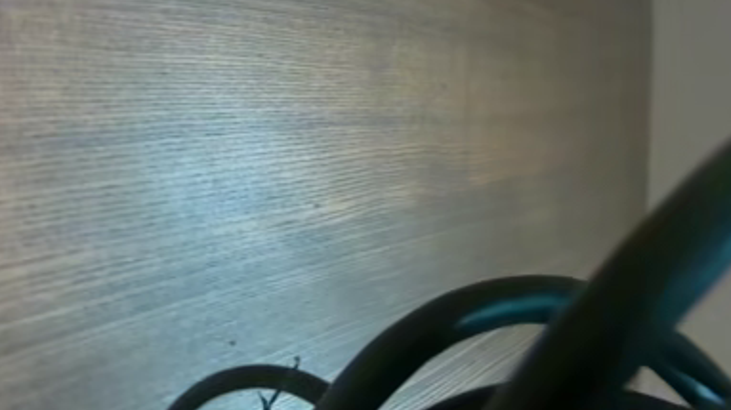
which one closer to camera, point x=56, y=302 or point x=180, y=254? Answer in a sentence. Of point x=56, y=302 and point x=180, y=254, nearest the camera position is point x=56, y=302.
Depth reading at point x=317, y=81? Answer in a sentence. The distance between the lens and point x=317, y=81 is 31.9 cm.
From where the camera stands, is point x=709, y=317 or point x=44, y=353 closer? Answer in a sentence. In the comparison between point x=709, y=317 and point x=44, y=353, the closer to the camera is point x=44, y=353.
